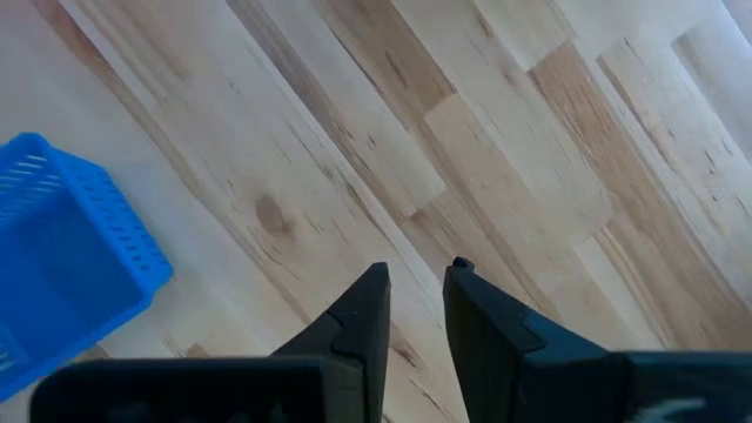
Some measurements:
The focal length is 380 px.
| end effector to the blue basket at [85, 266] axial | 132 mm. |
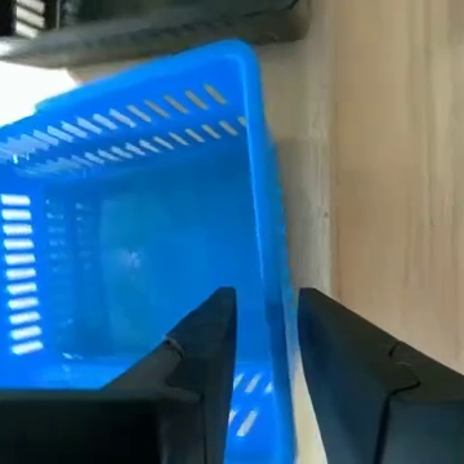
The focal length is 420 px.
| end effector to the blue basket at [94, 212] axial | 123 mm. |
